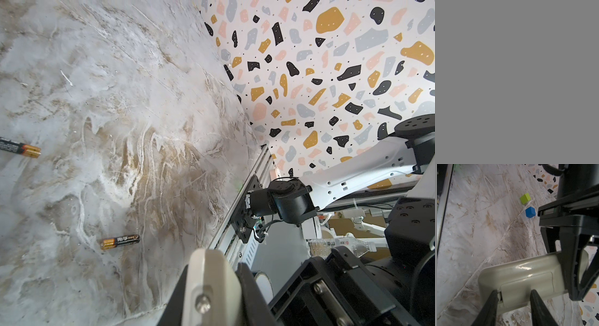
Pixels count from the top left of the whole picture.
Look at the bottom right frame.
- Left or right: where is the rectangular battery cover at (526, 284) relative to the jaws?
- Right
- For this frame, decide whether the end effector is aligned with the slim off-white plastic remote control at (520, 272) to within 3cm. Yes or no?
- Yes
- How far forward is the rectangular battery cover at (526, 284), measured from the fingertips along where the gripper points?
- 0.7cm
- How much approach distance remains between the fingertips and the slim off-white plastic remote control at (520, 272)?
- 1.3cm
